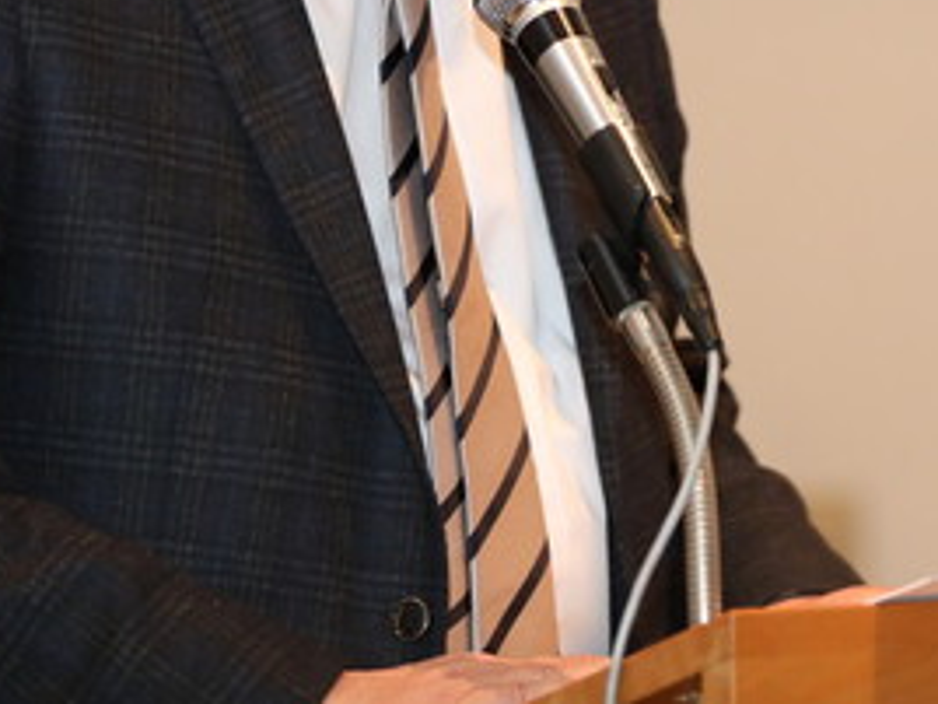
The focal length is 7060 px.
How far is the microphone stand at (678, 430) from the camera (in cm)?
414.1
